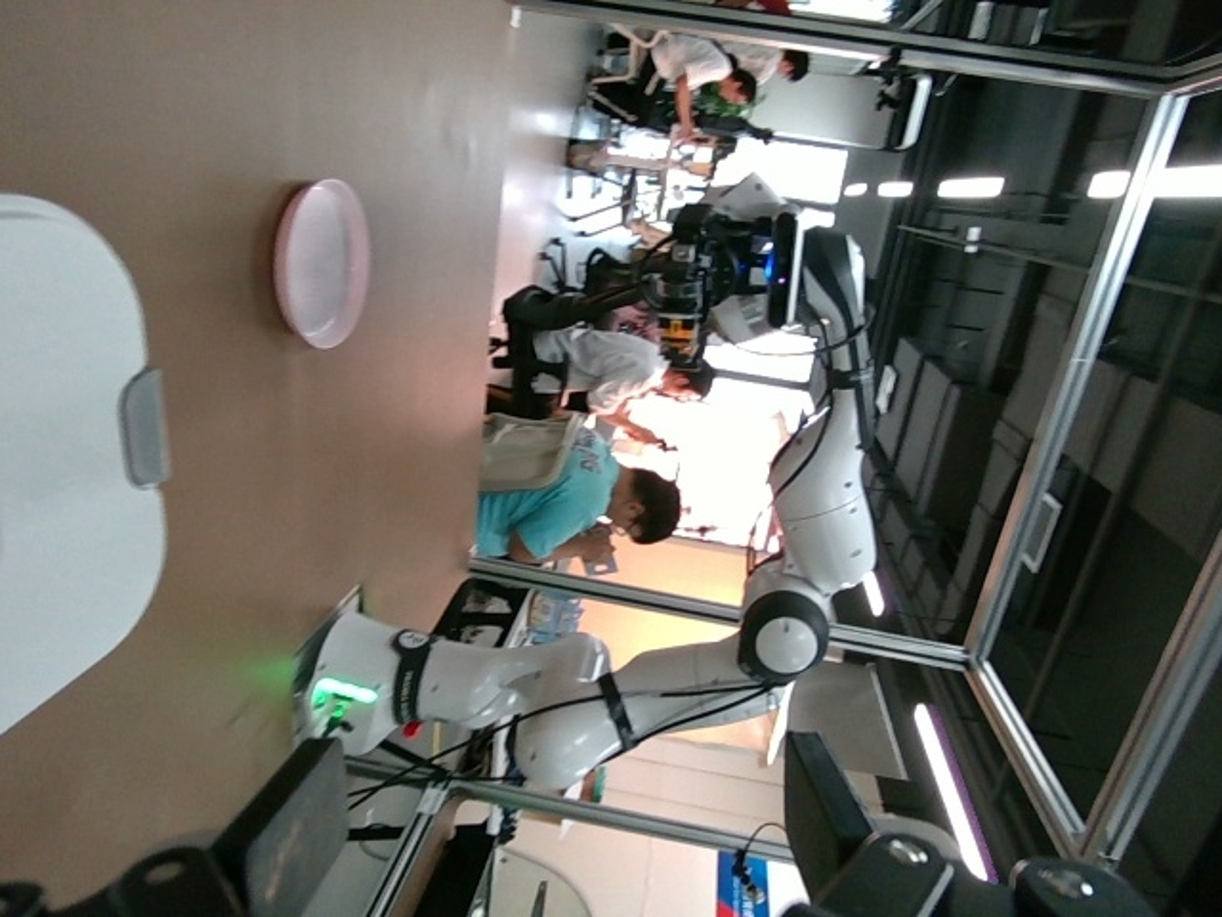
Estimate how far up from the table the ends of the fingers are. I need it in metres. Around 0.420 m.
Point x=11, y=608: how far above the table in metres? Around 0.150 m.
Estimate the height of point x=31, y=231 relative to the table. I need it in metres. Around 0.144 m.
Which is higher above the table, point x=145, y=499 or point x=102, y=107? Point x=145, y=499.
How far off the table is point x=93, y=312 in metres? Around 0.148 m.
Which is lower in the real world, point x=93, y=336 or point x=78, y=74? Point x=78, y=74.
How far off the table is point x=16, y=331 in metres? Around 0.148 m.
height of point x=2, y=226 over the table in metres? Around 0.144 m.
